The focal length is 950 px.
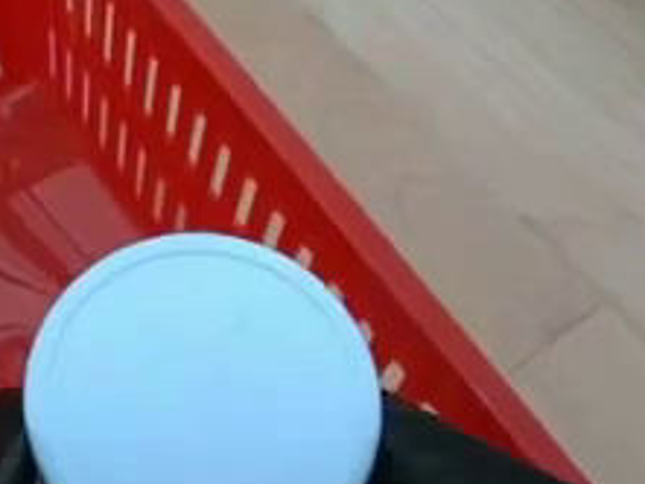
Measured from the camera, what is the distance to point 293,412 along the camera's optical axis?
0.311 feet

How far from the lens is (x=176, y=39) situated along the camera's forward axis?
0.478ft

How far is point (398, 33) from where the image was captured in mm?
219

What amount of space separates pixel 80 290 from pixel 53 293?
3.40 inches

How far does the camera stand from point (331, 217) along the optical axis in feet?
0.444

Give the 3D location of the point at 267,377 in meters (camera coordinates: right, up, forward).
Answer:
(-0.006, -0.014, 0.095)

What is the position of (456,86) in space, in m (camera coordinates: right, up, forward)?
(0.027, 0.033, 0.214)

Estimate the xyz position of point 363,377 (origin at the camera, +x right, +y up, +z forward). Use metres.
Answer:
(0.004, -0.014, 0.099)

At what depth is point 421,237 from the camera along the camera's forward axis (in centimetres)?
19.6

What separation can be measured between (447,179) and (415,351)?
0.250 feet

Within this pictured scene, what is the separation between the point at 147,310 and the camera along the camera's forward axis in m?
0.095

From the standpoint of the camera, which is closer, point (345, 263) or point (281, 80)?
point (345, 263)

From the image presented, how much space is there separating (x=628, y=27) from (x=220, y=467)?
0.552 feet

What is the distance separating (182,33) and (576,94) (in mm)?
102

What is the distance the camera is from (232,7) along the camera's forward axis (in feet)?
0.715

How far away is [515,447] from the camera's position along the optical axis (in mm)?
123

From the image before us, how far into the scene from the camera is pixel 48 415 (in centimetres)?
8.8

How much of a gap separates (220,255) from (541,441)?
4.9 cm
